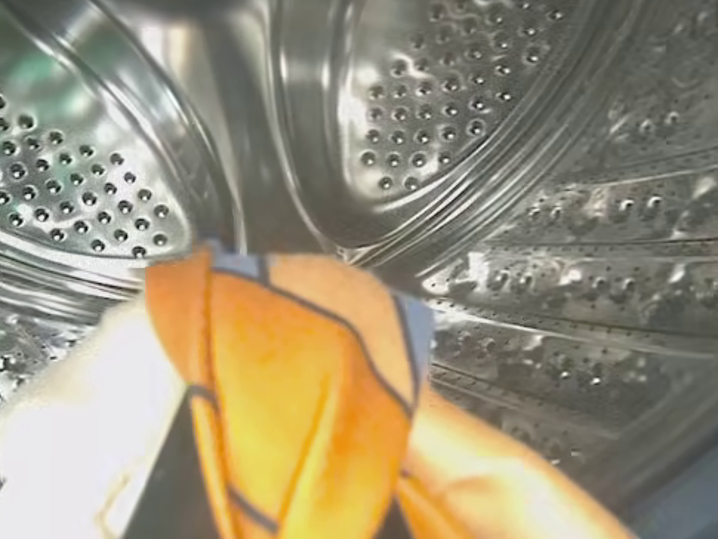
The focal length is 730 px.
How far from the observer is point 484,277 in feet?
1.48

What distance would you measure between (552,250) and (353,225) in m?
0.13

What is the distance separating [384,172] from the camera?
0.47 metres

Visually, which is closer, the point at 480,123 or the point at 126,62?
the point at 126,62

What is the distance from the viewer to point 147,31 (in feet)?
1.21

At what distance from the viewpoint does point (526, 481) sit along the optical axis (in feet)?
0.34

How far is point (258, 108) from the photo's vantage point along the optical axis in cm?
40.5

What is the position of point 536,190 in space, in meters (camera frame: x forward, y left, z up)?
(0.455, -0.107, 0.049)

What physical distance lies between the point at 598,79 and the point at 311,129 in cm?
17.1

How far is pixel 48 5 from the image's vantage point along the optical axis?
35.8 cm

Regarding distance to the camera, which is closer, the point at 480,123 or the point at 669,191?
the point at 669,191

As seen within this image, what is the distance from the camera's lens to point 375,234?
48.6 cm

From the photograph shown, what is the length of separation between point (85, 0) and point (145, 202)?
0.14 meters

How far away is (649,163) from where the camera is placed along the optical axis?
0.38 metres

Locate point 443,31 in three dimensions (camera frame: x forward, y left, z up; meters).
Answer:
(0.420, -0.049, 0.139)

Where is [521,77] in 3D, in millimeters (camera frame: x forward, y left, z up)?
(446, -98, 117)

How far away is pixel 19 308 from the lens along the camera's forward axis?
0.45 m

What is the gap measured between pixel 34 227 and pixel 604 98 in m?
0.36

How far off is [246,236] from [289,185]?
1.67 inches

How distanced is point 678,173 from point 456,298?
148mm
